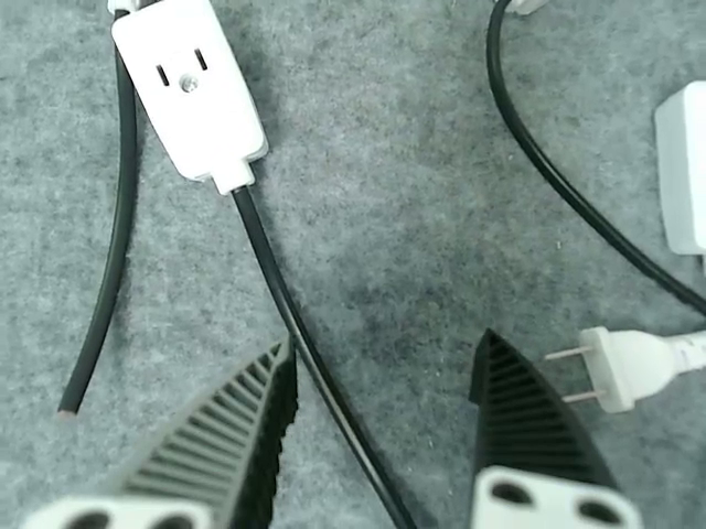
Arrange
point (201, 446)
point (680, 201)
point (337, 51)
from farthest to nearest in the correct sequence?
point (337, 51) > point (680, 201) > point (201, 446)

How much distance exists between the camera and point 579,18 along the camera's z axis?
0.168 meters

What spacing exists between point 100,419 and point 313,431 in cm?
6.7

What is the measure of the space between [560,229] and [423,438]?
7.8 cm

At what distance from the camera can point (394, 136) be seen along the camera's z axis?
6.49 inches

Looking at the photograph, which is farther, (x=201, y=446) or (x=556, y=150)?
(x=556, y=150)

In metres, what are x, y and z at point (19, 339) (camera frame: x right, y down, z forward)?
(-0.106, 0.024, 0.160)

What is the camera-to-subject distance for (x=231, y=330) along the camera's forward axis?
6.22 inches

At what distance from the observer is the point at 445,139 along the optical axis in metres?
0.164

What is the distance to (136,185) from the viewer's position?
16.5cm

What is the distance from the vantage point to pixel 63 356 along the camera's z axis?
0.159 meters

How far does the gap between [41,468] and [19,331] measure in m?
0.044

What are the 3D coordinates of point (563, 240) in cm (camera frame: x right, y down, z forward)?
(6.7, -0.8, 15.9)

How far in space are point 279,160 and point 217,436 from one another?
100mm

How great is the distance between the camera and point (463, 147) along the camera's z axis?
16.4 cm

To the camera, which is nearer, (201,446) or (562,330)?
(201,446)

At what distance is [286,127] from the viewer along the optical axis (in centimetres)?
16.7

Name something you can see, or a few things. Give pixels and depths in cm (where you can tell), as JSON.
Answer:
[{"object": "loose plug", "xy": [623, 369], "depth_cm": 14.1}, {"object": "white socket", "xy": [190, 89], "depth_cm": 14.7}, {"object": "grey mat", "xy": [419, 220], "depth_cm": 16.1}, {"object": "black cable", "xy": [277, 299]}]
